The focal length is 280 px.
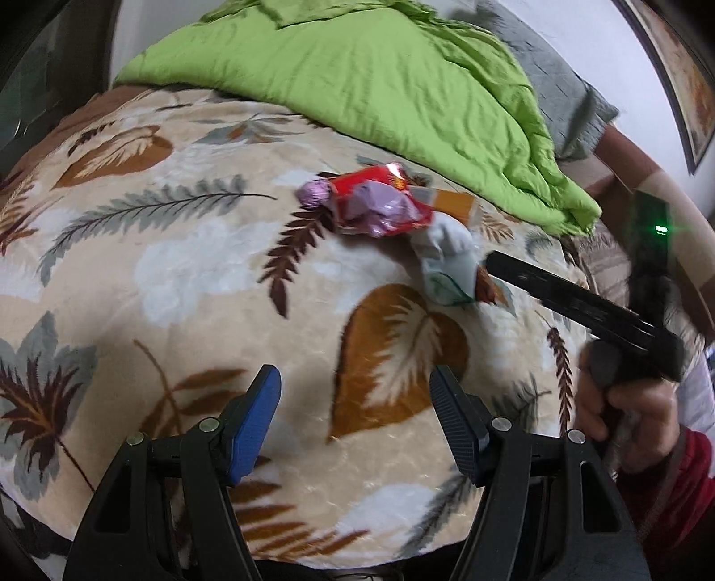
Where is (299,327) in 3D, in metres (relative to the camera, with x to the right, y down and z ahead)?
(-0.040, 0.021, 0.189)

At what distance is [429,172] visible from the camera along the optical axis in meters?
0.482

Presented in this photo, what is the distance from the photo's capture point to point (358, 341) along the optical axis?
20.4 centimetres

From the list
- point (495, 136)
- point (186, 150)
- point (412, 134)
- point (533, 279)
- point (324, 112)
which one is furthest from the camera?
point (495, 136)

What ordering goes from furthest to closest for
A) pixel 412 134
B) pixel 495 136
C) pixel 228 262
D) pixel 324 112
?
pixel 495 136 > pixel 412 134 > pixel 324 112 > pixel 228 262

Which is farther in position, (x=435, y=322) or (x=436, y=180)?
(x=436, y=180)

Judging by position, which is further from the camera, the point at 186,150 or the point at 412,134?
the point at 412,134

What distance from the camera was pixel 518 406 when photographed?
227 mm

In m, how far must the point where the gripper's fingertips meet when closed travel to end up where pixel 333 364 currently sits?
0.056

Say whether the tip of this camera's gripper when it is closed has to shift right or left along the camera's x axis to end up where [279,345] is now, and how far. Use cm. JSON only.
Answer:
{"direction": "left", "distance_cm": 5.0}

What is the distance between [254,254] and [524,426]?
0.300 m

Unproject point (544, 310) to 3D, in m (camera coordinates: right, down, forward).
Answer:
(0.307, 0.020, 0.371)

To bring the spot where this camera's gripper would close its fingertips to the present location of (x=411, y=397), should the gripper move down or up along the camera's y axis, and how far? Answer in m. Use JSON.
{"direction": "down", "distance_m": 0.039}

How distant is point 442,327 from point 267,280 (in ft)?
0.534

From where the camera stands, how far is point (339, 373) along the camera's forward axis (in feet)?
0.595

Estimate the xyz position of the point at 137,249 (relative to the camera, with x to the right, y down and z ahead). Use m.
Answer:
(-0.174, -0.038, 0.165)

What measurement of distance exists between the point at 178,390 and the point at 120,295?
0.276ft

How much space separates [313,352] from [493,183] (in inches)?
22.18

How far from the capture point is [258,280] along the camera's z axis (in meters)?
0.196

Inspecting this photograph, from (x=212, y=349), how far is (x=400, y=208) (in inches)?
7.24

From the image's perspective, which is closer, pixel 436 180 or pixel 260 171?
pixel 260 171

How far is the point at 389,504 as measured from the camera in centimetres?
14.5

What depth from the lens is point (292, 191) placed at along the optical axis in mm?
272

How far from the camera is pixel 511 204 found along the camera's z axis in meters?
0.551

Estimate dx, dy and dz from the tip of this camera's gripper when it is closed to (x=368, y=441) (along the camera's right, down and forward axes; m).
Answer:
(0.008, 0.059, 0.031)

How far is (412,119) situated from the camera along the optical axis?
0.467 meters

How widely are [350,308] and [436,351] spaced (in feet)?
0.279
